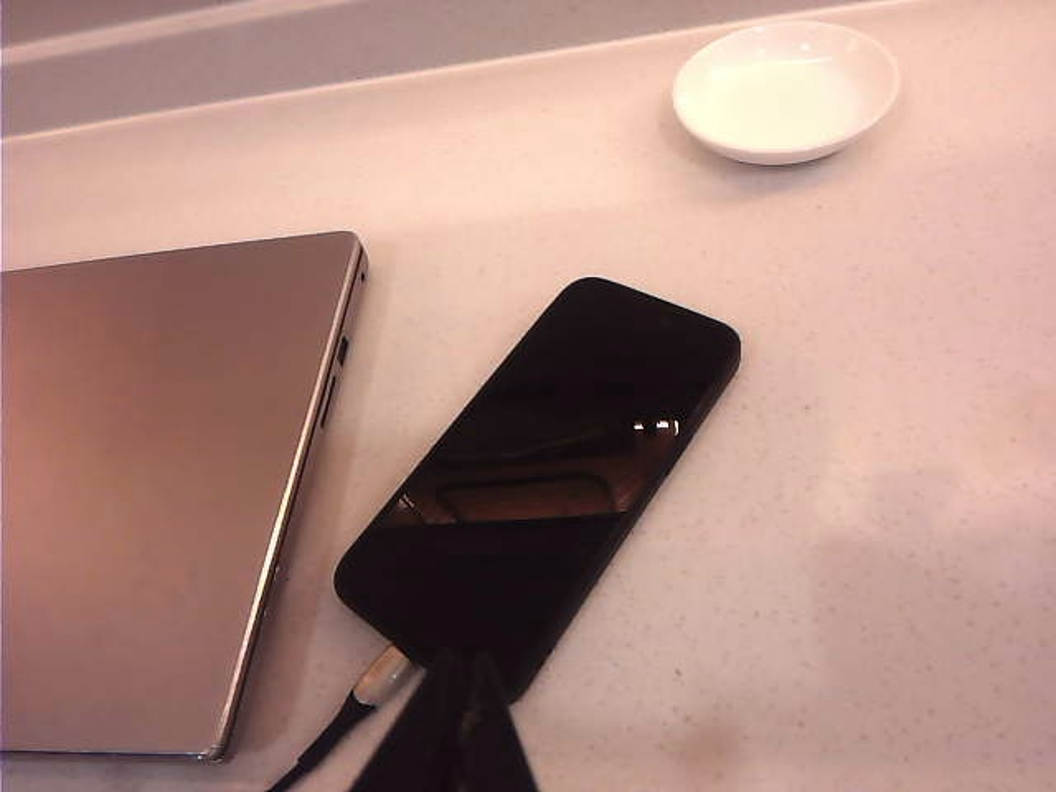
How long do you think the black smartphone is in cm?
16.2
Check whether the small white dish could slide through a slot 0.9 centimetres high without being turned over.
no
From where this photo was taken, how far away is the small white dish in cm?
37.2
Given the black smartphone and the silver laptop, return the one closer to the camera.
black smartphone
